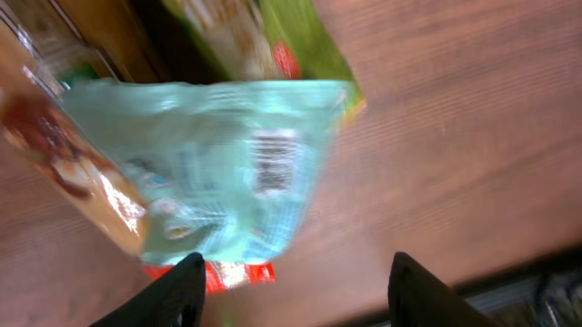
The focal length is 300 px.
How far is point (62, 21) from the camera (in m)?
0.103
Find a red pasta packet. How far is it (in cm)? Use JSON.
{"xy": [227, 275], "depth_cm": 20.8}
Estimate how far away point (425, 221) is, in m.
0.269
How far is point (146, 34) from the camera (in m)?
0.131
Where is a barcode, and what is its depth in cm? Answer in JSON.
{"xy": [275, 143], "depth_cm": 10.5}
